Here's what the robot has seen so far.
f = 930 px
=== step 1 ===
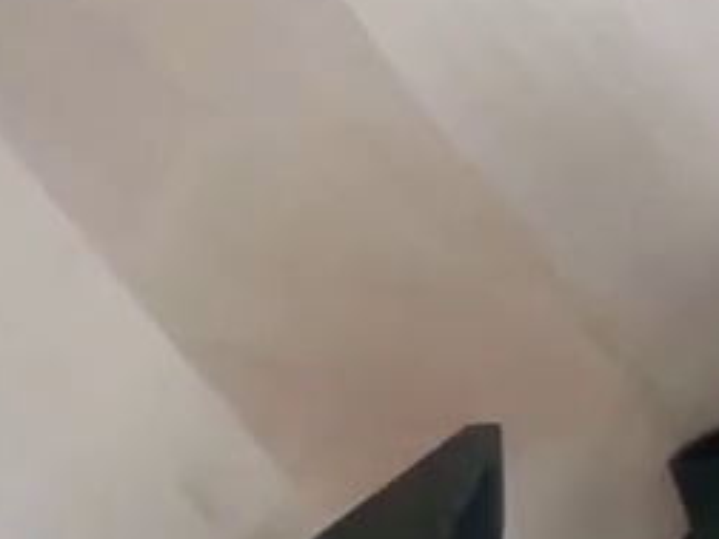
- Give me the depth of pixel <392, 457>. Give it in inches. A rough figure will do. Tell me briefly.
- About 5 in.
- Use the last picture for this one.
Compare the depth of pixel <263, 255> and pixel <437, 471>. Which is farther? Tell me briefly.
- Pixel <263, 255>, by depth.
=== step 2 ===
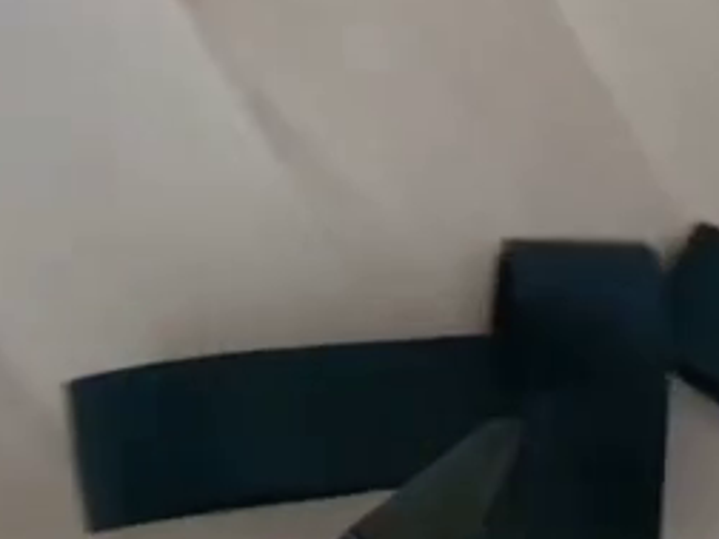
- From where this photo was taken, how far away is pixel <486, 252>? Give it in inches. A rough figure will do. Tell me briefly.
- 6 in.
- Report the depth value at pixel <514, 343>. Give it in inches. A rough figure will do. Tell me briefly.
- About 5 in.
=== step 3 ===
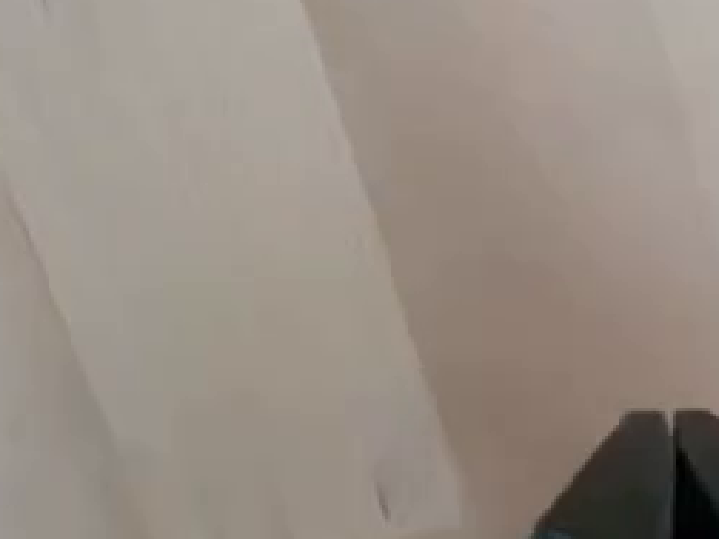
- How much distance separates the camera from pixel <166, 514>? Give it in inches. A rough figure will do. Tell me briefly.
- Looks like 6 in.
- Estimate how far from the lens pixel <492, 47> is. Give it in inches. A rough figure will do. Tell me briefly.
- Approximately 5 in.
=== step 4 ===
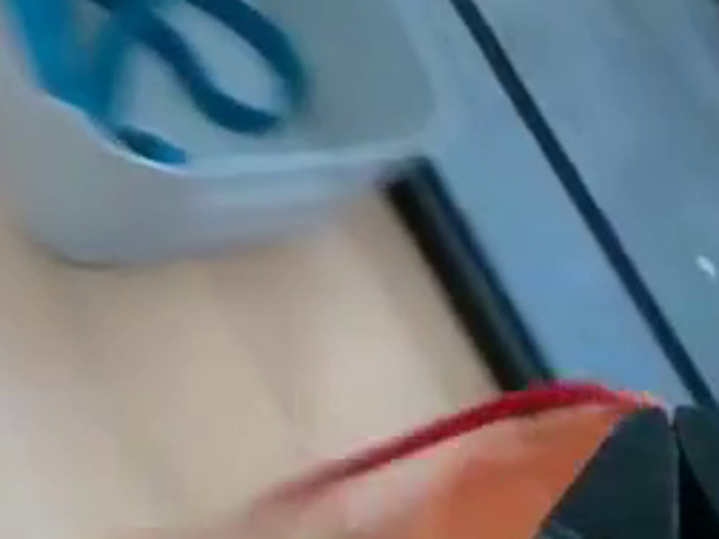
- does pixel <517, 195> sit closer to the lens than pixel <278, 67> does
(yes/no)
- no
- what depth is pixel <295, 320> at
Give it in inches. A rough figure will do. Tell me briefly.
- Approximately 15 in.
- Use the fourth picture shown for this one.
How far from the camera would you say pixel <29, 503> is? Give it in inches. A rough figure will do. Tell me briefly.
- Roughly 12 in from the viewpoint.
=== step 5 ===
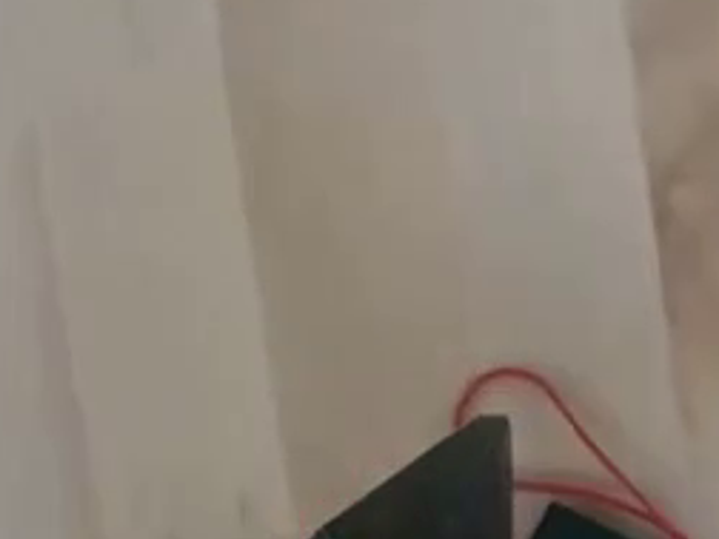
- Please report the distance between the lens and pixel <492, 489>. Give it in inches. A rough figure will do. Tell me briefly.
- Depth: 4 in.
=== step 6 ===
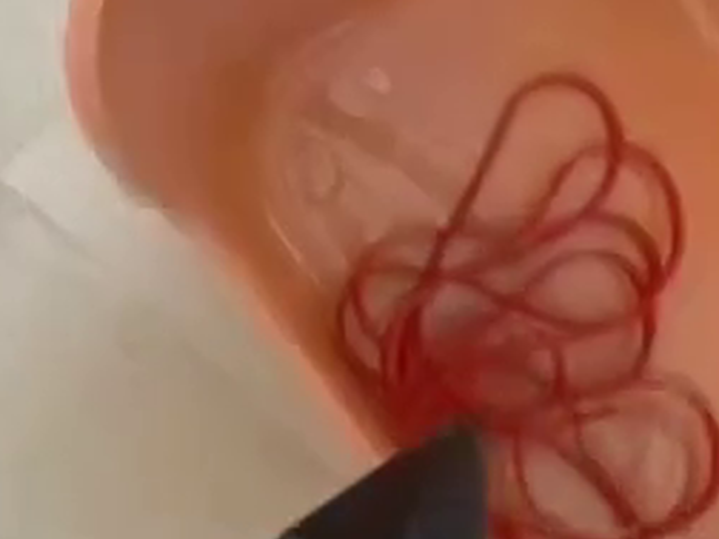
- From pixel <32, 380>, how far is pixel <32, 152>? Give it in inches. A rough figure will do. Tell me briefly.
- ~2 in
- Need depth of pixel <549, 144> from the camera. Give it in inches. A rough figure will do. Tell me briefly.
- Roughly 8 in from the viewpoint.
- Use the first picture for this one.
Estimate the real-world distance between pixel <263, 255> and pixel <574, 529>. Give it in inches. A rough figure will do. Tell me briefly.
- 2 in or so.
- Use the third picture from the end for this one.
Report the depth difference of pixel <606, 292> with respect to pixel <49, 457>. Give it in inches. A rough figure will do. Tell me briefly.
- Roughly 58 in farther from the camera.
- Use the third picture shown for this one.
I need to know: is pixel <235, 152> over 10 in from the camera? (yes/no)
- no
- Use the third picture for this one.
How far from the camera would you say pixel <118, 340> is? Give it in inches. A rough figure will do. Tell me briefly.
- Around 6 in.
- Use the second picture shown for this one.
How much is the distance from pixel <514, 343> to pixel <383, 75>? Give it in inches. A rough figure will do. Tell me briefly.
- Roughly 2 in.
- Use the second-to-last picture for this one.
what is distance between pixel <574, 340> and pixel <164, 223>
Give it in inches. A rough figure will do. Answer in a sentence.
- My estimate is 4 in.
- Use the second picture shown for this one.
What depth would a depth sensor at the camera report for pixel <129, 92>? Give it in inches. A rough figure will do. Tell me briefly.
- Somewhere near 6 in.
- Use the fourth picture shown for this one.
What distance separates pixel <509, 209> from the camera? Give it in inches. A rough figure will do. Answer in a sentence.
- Pixel <509, 209> sits about 69 in away.
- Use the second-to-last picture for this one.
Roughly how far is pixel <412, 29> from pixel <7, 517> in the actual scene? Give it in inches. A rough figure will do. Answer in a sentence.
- The distance is about 6 in.
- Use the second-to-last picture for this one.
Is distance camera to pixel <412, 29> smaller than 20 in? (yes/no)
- yes
